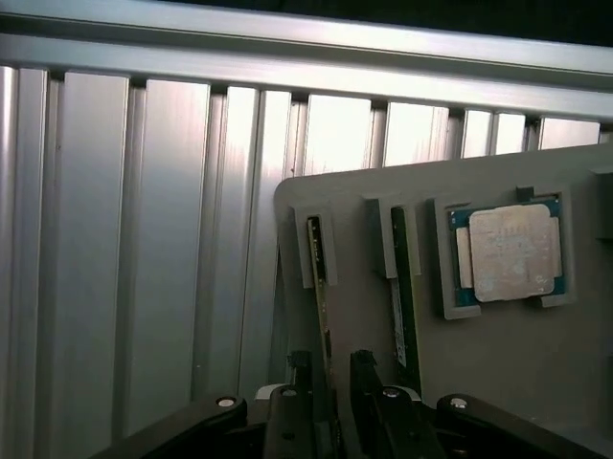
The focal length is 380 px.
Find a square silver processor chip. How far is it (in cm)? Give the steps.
Position in the image: (513, 238)
Edges: (511, 205), (518, 298)
Apparent span = √((518 - 511)² + (298 - 205)²) = 93 px
Real span ≈ 4.3 cm
Distance from the camera = focal length × real span / apparent span = 380 × 4.3 / 93 = 17.6 cm
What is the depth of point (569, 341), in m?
0.191
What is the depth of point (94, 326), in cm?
19.0
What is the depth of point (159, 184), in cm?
18.7
